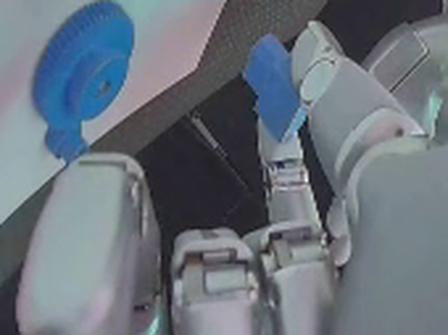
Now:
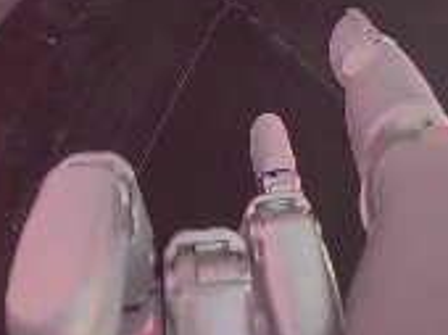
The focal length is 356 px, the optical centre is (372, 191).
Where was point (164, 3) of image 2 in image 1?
[179, 189]
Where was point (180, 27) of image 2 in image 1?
[192, 217]
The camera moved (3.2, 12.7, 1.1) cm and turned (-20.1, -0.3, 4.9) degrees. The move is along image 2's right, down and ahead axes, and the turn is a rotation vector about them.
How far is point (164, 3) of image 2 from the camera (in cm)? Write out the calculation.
In image 1: (179, 189)
Lens distortion: too large to triangulate
Depth ≈ 71.0 cm
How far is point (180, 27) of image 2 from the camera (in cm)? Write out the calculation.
In image 1: (192, 217)
Lens distortion: too large to triangulate
Depth ≈ 73.7 cm
